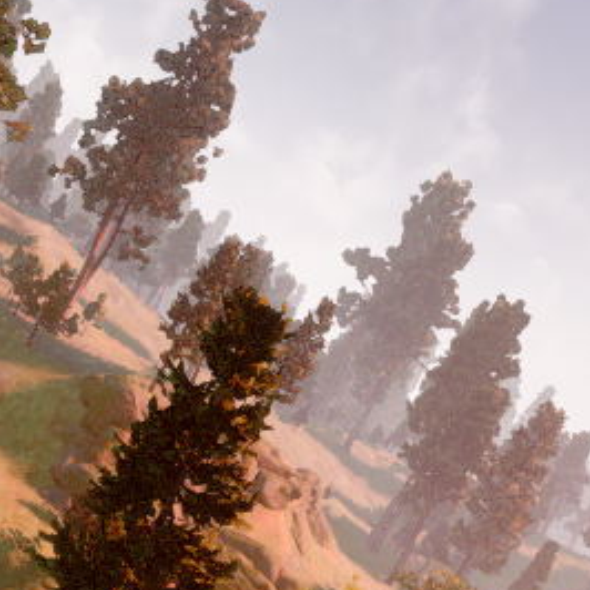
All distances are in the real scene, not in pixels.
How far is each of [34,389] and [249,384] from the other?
128ft

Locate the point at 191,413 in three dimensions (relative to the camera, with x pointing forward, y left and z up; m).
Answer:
(27.66, 4.20, -4.74)

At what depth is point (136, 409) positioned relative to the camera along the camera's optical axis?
186ft

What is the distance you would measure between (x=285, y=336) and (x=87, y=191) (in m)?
53.3

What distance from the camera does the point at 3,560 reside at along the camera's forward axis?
41.9 m

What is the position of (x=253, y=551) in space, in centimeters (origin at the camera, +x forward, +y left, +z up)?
(6143, 391, -2236)

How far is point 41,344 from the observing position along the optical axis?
66.4 metres

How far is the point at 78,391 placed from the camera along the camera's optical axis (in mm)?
59550

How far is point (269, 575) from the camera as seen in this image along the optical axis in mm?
60272

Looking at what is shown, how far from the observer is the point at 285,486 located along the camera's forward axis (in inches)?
2847

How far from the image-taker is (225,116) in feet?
259

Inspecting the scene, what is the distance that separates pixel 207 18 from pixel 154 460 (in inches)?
2541

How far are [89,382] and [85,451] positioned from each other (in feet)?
22.0

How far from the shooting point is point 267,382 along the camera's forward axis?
27.4 metres

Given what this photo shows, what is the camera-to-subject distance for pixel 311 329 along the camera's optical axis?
259 feet

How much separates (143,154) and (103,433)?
1283 inches

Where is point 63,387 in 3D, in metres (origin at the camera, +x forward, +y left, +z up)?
(59.47, 20.52, -8.21)

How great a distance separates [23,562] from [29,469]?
1135cm
